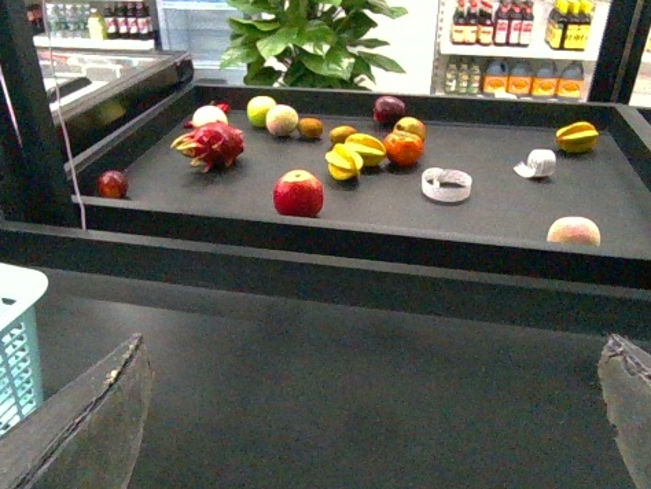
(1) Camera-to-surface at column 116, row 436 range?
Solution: 87 mm.
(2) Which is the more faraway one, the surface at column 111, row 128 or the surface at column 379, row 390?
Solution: The surface at column 111, row 128.
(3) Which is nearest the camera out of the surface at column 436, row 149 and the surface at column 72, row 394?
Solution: The surface at column 72, row 394.
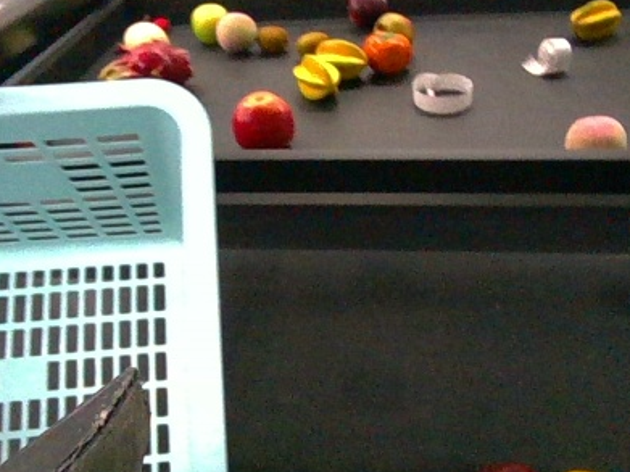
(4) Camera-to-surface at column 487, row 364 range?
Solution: 641 mm.
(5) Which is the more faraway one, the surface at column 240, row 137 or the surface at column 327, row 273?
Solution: The surface at column 240, row 137.
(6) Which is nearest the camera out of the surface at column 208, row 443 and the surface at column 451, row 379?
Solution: The surface at column 208, row 443.
